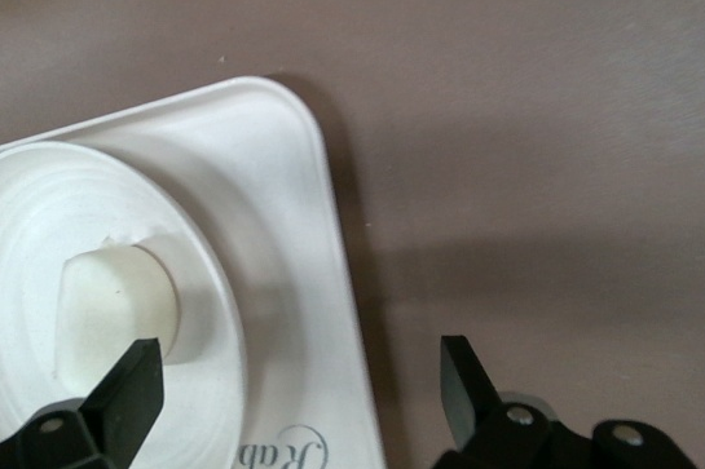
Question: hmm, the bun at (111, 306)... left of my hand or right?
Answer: left

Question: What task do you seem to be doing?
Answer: I seem to be either picking up a pale, rounded item or placing it, though a single photo doesn't show which.

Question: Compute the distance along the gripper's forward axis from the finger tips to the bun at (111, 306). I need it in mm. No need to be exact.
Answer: 55

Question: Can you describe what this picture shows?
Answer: A pale, rounded, bun-like item sits on a round white plate on a white tray with dark lettering, on a brownish surface, with two black gripper fingers at the bottom of the view.

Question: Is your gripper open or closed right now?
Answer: My gripper is open, with its two black fingers spread wide apart.

